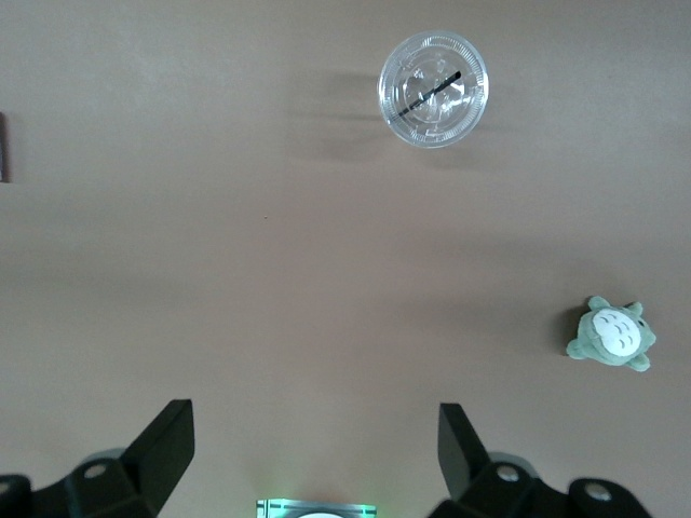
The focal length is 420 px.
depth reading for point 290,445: 0.649 m
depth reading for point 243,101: 0.504 m
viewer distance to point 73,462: 0.656 m
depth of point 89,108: 0.504 m
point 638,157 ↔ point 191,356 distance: 0.660 m
